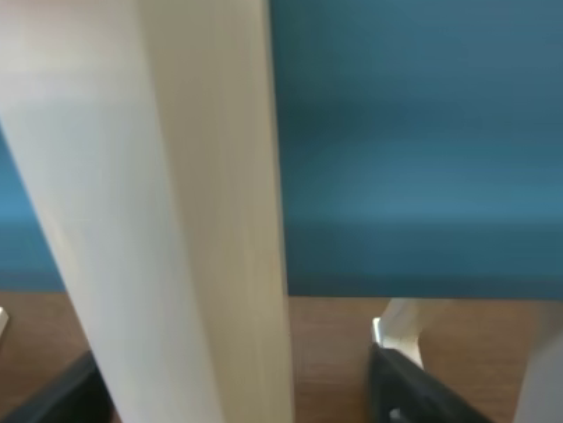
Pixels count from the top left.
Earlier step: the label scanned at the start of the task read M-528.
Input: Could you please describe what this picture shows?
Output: A blurry close-up shows a pale, post-like object in front of a wide blue surface, with a brown wood-like surface and dark gripper parts along the bottom.
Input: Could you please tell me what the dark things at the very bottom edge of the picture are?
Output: Probably the gripper's fingers
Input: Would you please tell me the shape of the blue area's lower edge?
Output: It is a straight, nearly horizontal line.
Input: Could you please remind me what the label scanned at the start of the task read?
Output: The label read M-528.
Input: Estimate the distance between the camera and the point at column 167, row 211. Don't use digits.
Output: Five centimetres.
